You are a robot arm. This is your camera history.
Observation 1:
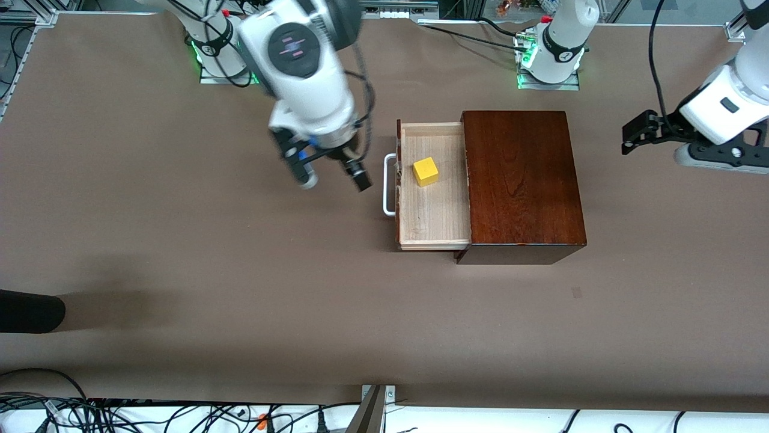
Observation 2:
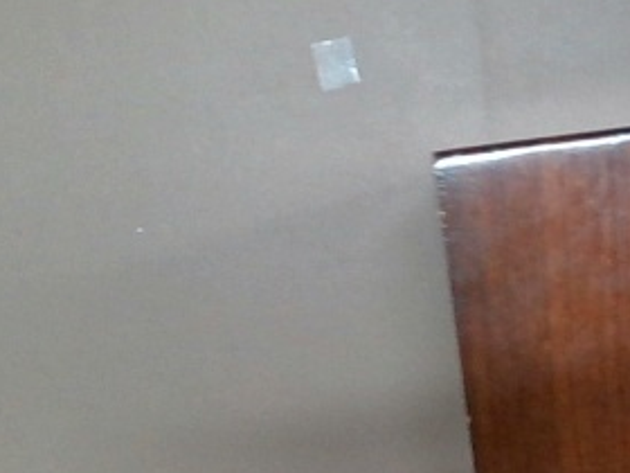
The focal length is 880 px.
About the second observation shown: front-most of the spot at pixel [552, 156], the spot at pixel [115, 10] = The spot at pixel [552, 156]
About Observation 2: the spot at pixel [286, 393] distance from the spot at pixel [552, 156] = 11.7 in
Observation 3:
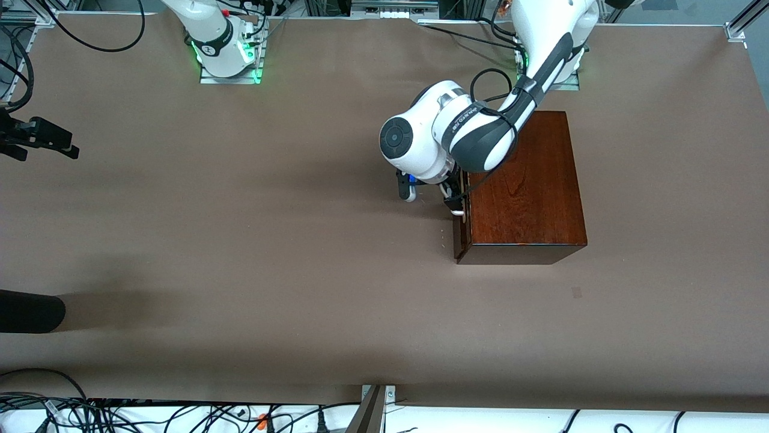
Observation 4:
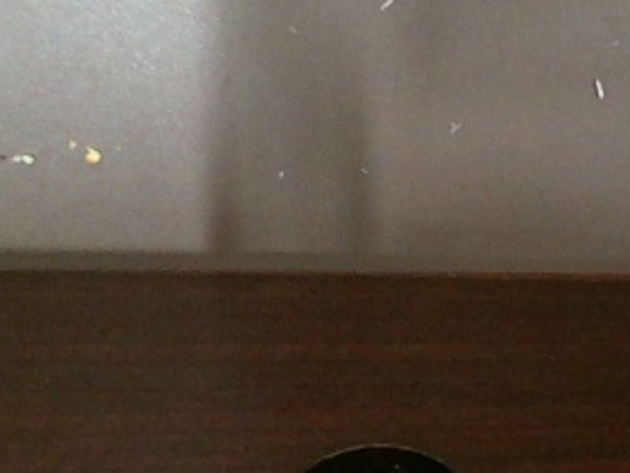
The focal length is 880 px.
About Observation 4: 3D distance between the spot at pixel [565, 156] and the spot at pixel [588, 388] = 3.2 in
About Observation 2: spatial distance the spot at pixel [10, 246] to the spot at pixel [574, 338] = 15.8 in
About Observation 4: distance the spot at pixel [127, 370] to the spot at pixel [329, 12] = 4.3 in
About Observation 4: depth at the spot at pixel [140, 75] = 10.2 in
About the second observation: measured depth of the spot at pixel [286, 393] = 23.1 in
